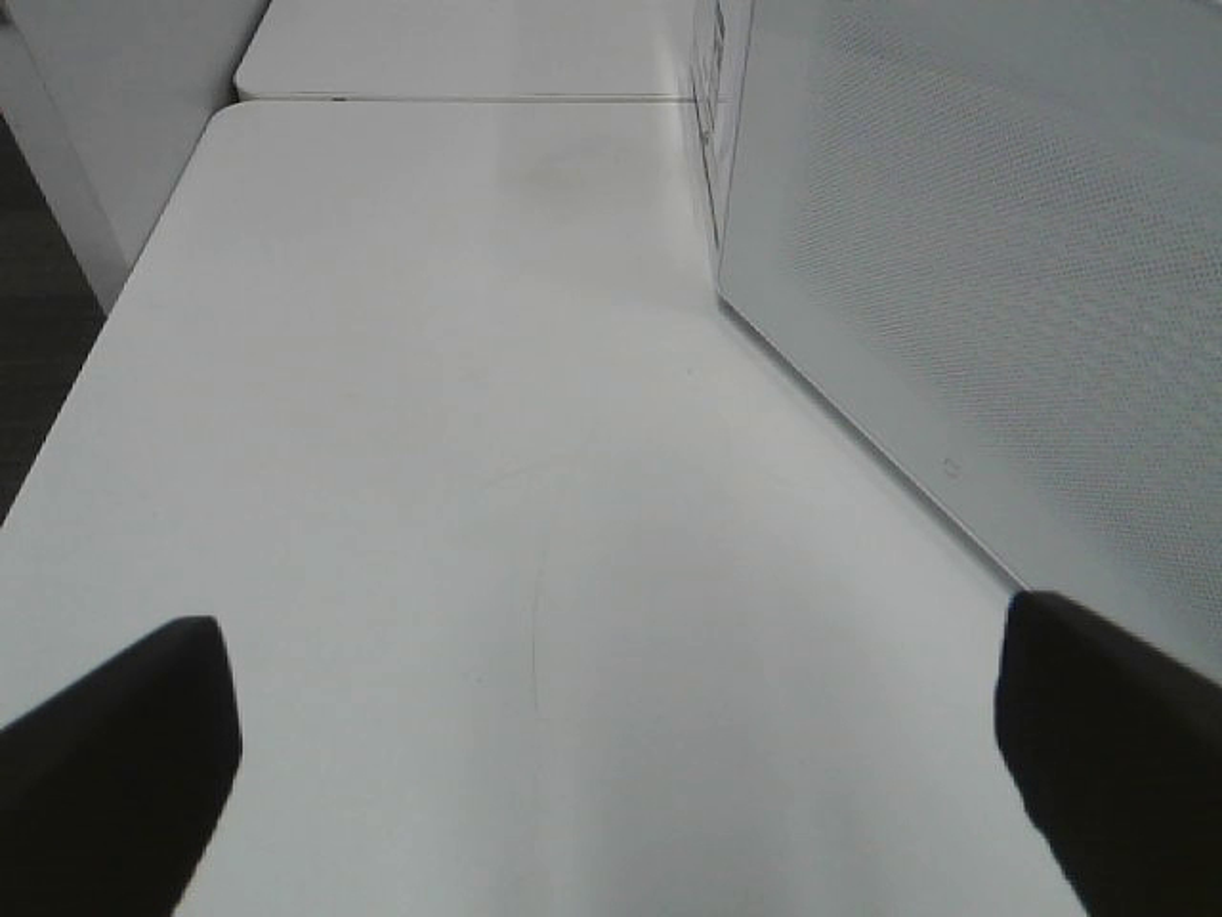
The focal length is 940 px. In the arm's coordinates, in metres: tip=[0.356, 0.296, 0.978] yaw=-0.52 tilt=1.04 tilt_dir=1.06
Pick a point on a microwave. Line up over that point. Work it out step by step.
Microwave: pixel (965, 191)
Spot straight below the gripper: below the picture
Error right in the picture ≈ 0.134 m
Error up in the picture ≈ 0.236 m
Picture right, in the arm's axes = (cos(yaw), sin(yaw)) = (cos(-0.52), sin(-0.52)) = (0.868, -0.497)
Picture up, in the arm's axes = (-sin(yaw), cos(yaw)) = (0.497, 0.868)
Move = error right * picture right + error up * picture up = 0.134 * (0.868, -0.497) + 0.236 * (0.497, 0.868) = (0.234, 0.138) m
Target = tip + move = (0.356, 0.296) + (0.234, 0.138) = (0.590, 0.434) m
Length of the move = sqrt(0.234^2 + 0.138^2) = 0.272 m
Lined up already (within 0.02 m)? 0.272 >= 0.02, so no
